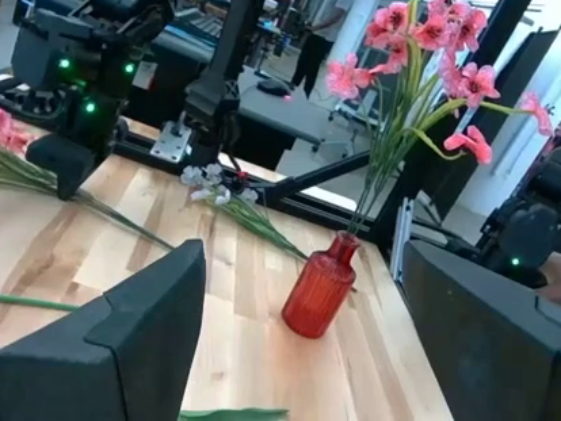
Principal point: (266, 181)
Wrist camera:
[request] In the camera frame (x right, y down, z forward), what are the coordinates of the red vase if the origin is placed at the point where the gripper's fingertips meet? Use m.
[reply] [0.049, 0.107, 0.382]
